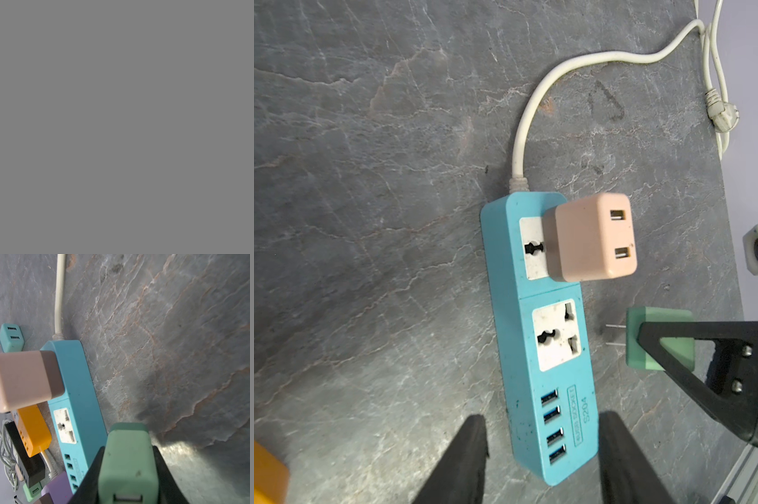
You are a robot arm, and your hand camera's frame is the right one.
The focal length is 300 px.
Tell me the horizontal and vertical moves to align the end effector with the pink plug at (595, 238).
Right: 0.030 meters / up: 0.030 meters
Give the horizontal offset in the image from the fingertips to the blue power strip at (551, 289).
Right: 0.010 meters
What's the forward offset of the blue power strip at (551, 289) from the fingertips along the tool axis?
About 0.092 meters
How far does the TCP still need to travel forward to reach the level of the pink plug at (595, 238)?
About 0.075 meters
